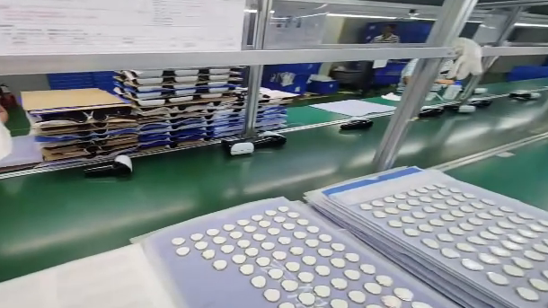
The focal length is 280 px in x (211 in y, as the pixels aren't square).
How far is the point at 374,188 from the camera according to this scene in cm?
84.5

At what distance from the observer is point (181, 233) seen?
59.0 centimetres

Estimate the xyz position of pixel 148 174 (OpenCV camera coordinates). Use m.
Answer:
(-0.565, 0.127, 1.188)

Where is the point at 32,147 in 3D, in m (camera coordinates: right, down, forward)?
(-0.878, -0.032, 0.844)

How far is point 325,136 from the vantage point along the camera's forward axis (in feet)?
6.424

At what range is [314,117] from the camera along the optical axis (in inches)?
83.20

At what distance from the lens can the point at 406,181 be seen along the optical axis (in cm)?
93.7

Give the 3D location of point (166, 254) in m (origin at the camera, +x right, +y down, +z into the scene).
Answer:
(-0.207, 0.261, 0.515)

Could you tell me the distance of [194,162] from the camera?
1.338 m

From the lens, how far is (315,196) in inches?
31.50

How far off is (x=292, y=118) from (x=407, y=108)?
3.889 feet

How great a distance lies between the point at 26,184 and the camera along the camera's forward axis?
0.807 m

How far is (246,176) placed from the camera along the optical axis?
1.652 metres
